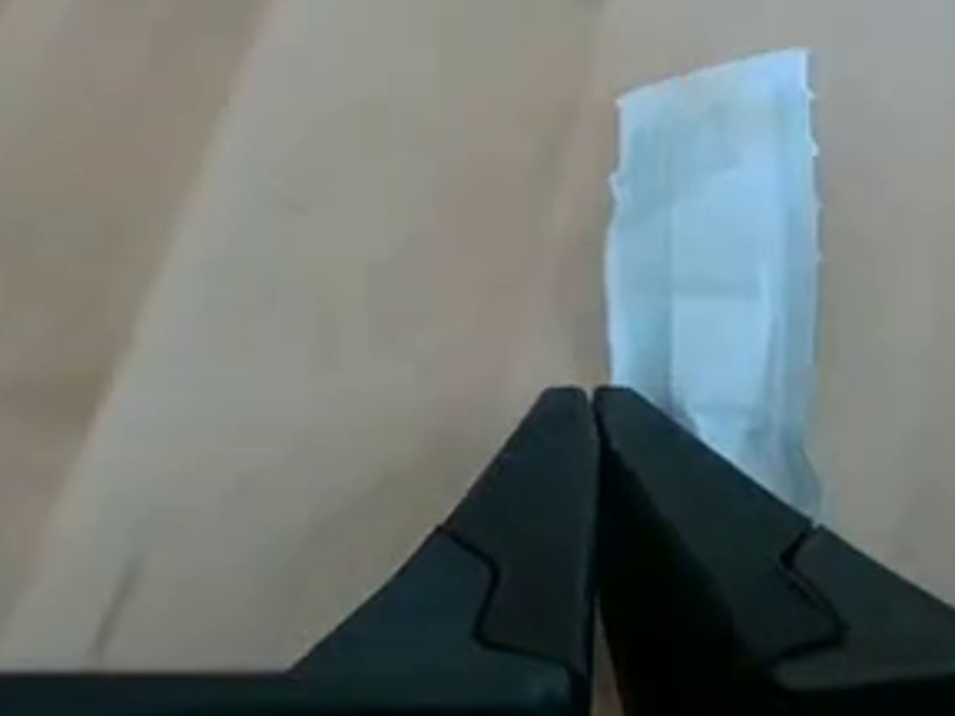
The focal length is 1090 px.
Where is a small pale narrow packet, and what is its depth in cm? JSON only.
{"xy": [714, 160], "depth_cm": 9.3}
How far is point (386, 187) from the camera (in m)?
0.096
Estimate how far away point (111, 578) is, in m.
0.085
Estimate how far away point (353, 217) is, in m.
0.095
